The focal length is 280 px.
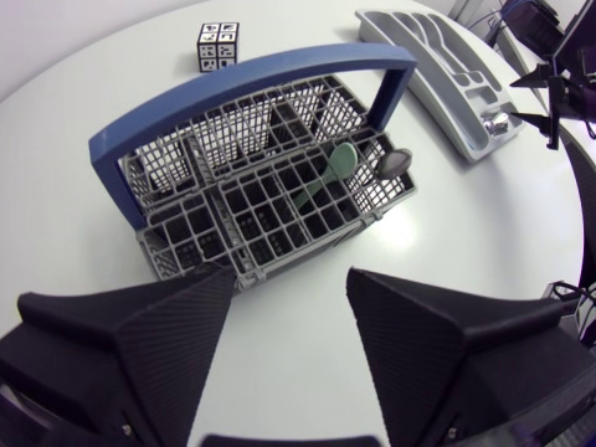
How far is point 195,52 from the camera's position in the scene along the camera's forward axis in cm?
39.4

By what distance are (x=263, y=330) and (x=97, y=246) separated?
0.727ft

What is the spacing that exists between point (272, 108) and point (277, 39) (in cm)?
30.7

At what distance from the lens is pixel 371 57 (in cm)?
13.7

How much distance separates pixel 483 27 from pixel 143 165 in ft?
5.44

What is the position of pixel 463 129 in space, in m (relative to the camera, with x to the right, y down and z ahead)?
(0.305, -0.165, 0.430)

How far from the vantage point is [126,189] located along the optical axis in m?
0.13

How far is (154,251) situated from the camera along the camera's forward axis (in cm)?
18.0

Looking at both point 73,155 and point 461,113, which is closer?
point 73,155

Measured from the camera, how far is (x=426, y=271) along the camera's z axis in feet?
1.10

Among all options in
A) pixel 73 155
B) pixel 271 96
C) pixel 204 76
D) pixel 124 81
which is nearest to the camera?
pixel 204 76

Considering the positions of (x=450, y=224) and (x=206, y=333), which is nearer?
(x=206, y=333)

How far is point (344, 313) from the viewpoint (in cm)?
30.4

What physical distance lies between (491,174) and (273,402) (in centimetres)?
48.6

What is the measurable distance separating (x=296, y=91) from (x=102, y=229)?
0.904ft

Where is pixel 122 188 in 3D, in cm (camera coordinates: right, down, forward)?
(-9.5, -1.8, 13.0)

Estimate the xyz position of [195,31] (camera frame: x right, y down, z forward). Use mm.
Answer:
(-192, -357, 413)

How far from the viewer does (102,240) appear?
28.1 cm

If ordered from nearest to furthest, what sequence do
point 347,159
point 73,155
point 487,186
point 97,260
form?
point 347,159
point 97,260
point 73,155
point 487,186

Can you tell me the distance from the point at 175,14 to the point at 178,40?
4.46 inches

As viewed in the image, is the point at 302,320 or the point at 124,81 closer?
the point at 302,320

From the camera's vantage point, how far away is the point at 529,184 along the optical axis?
1.412 ft

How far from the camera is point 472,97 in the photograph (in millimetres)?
455
